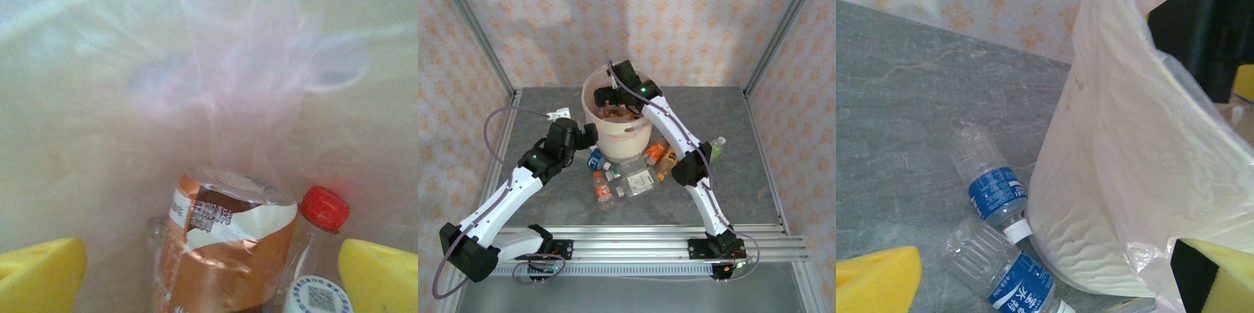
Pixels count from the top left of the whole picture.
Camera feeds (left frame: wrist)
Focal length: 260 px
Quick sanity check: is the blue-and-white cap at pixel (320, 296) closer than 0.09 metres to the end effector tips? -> yep
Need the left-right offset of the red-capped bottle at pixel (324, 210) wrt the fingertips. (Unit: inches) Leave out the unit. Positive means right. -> 3.0
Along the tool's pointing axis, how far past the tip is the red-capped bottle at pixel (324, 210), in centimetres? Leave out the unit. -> 6.7
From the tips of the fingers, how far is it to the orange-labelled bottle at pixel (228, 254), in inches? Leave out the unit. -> 0.4
